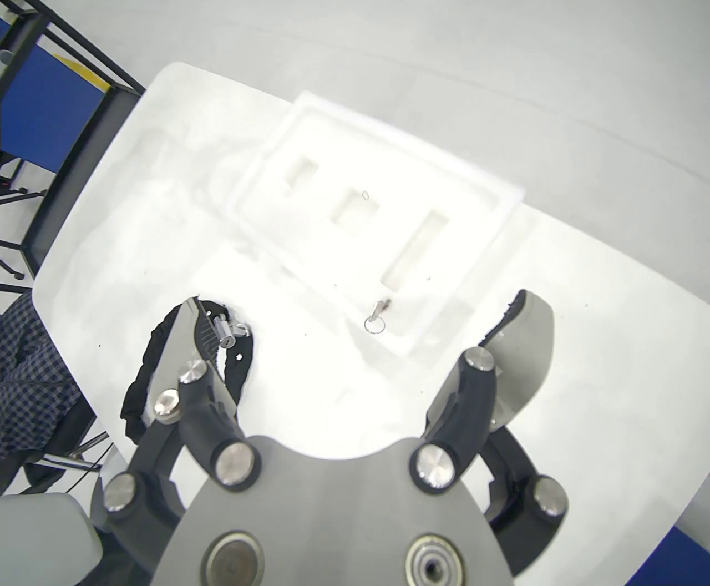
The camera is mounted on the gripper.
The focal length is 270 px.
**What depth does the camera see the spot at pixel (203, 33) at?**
1.47 metres

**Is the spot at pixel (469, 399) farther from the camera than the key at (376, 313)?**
no

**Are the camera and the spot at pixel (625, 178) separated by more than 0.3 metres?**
yes

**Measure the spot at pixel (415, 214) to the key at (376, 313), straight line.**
0.12 metres

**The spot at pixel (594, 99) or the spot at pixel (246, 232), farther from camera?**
the spot at pixel (594, 99)

